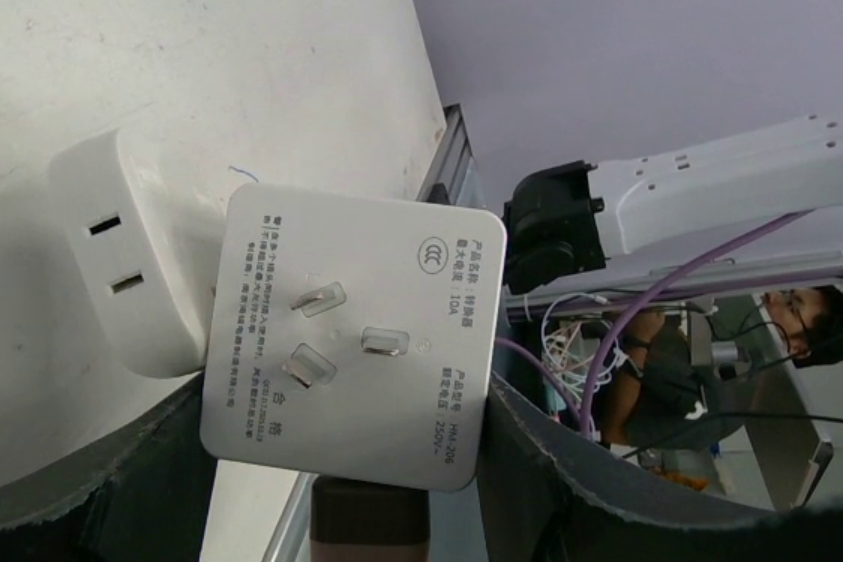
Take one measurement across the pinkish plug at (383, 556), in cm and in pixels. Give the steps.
Real span ≈ 2.5 cm
Endpoints: (311, 556), (428, 556)
Apparent span = 428 - 311 = 117 px
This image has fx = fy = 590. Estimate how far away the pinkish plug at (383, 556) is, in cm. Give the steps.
Depth = focal length · real span / apparent span = 590 · 2.5 / 117 = 12.6 cm
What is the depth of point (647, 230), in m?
0.43
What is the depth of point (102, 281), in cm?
11.4
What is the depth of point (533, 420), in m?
0.10
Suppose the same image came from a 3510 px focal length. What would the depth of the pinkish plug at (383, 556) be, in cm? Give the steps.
Depth = focal length · real span / apparent span = 3510 · 2.5 / 117 = 75.0 cm
